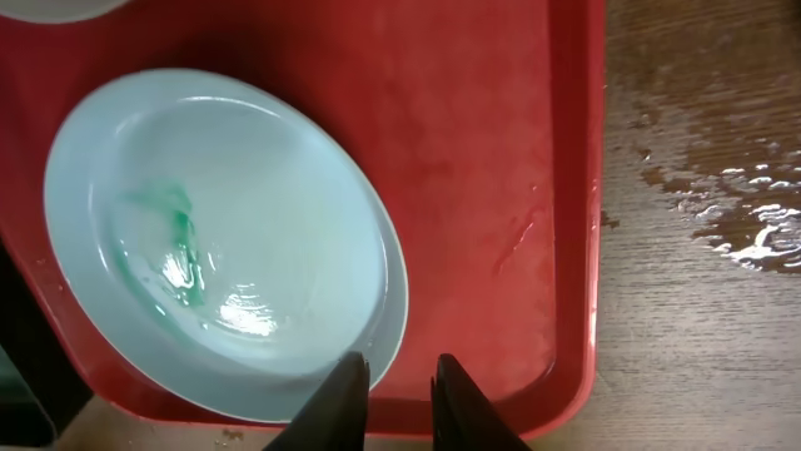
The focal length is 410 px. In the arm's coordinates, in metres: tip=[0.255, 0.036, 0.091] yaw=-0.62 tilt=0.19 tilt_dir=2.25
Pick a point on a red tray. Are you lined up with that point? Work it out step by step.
Red tray: pixel (502, 188)
Where the gripper would land: (437, 221)
Offset right in the image ≈ 0.027 m
Offset up in the image ≈ 0.017 m
Image right, in the arm's axes = (cos(yaw), sin(yaw)) = (cos(-0.62), sin(-0.62)) = (0.814, -0.581)
Image up, in the arm's axes = (-sin(yaw), cos(yaw)) = (0.581, 0.814)
Move = offset right * image right + offset up * image up = 0.027 * (0.814, -0.581) + 0.017 * (0.581, 0.814) = (0.032, -0.002) m
New position = tip + move = (0.255, 0.036) + (0.032, -0.002) = (0.287, 0.034) m
Distance to move = sqrt(0.032^2 + (-0.002)^2) = 0.032 m
Lined up (within 0.02 m)? 0.032 >= 0.02, so no
